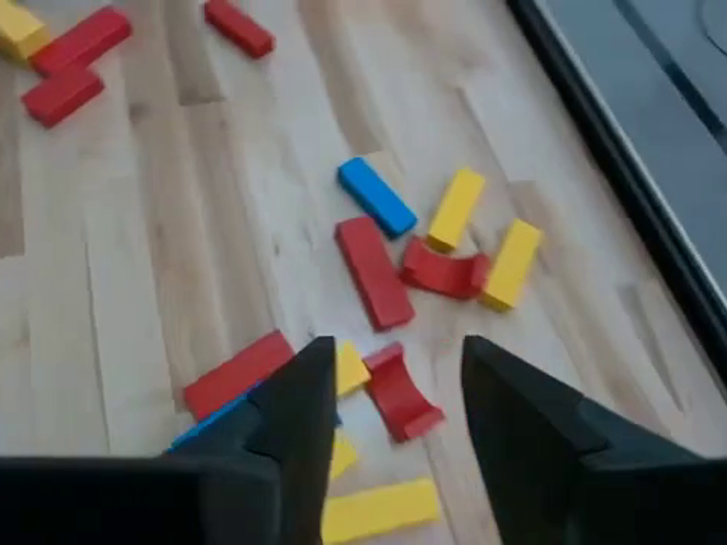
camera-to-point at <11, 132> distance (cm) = 39.4
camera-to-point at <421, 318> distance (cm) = 37.7
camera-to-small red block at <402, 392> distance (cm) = 34.3
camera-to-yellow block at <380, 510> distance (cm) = 30.4
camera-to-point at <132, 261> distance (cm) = 36.4
